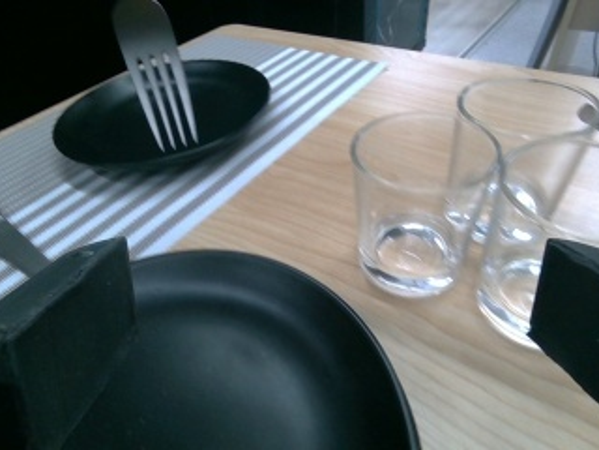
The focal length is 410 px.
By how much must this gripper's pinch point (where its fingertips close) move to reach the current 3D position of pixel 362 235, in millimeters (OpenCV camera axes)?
(27, -3, 120)

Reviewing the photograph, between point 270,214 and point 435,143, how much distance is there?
0.421 ft

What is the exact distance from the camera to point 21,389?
5.4 cm

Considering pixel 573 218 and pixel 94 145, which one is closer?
pixel 573 218

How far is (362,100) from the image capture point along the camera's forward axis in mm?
425

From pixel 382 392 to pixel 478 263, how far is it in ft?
0.411

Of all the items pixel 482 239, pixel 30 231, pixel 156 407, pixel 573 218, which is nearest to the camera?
pixel 156 407

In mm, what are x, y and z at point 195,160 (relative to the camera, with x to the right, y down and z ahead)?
(-95, -59, 370)

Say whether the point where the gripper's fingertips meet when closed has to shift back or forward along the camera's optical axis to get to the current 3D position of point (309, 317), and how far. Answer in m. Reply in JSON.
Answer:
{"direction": "forward", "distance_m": 0.094}

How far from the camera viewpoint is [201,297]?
22.8 cm

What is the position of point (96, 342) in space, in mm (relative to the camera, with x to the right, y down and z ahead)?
(-36, 21, 71)

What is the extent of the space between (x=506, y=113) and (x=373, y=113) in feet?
0.535

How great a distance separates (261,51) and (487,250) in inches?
17.84

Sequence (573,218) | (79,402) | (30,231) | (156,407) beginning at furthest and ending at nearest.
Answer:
1. (30,231)
2. (573,218)
3. (156,407)
4. (79,402)

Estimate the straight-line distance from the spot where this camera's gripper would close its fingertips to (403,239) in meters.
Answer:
0.103

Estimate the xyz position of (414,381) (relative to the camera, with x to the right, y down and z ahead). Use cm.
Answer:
(5.8, 7.9, 20.4)

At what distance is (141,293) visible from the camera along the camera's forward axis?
8.91 inches

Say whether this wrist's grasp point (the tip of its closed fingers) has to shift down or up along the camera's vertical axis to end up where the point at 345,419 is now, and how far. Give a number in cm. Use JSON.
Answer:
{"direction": "down", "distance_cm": 7.5}

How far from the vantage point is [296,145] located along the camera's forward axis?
0.373 m

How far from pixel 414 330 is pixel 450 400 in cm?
4.0

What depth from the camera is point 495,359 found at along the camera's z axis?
20.8 cm

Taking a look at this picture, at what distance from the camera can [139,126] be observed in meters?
0.415

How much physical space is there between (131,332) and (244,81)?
0.396 m

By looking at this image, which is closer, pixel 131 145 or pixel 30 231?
pixel 30 231

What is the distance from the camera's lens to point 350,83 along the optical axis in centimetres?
45.4

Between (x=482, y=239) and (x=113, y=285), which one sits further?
(x=482, y=239)

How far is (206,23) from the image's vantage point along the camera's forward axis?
1402 mm
